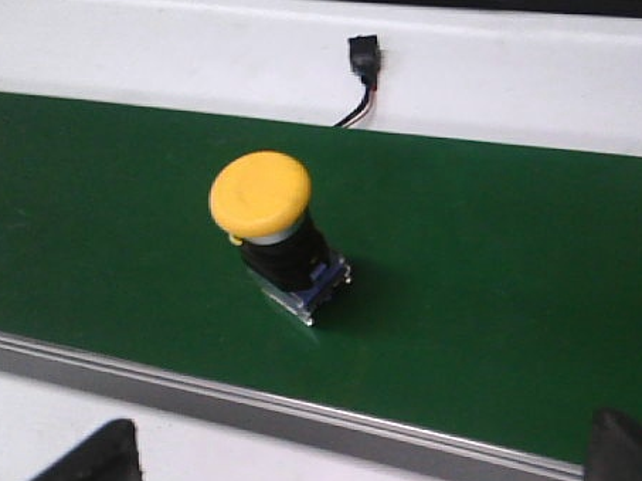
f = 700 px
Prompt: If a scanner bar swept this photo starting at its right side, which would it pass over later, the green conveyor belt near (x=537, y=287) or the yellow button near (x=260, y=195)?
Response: The yellow button

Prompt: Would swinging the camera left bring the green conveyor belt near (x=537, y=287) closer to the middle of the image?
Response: No

